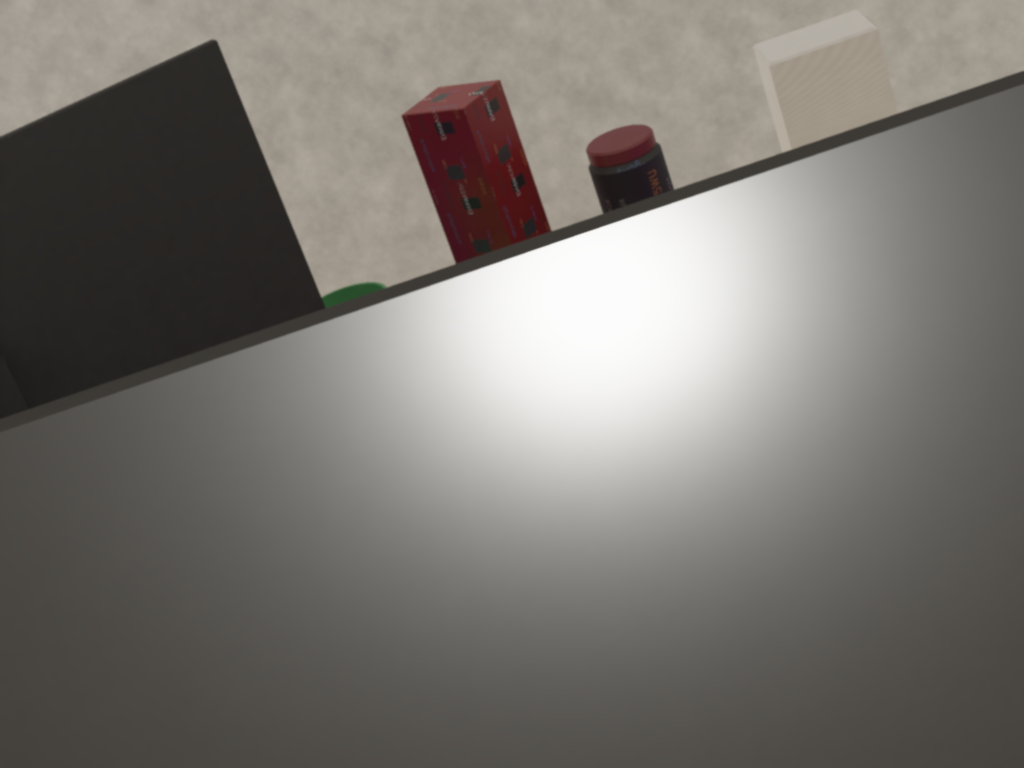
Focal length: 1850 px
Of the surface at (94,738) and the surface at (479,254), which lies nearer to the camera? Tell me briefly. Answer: The surface at (94,738) is closer.
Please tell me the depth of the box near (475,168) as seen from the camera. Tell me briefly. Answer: 5.7 feet.
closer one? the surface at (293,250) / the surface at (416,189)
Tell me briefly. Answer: Looks like the surface at (293,250).
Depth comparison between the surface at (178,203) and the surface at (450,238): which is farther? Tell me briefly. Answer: The surface at (450,238) is further.
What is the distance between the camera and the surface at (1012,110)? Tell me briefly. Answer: Its depth is about 3.4 feet.
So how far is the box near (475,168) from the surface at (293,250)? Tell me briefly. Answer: Estimated: 1.2 feet.
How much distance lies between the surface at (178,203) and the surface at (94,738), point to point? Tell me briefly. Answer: approx 1.3 feet
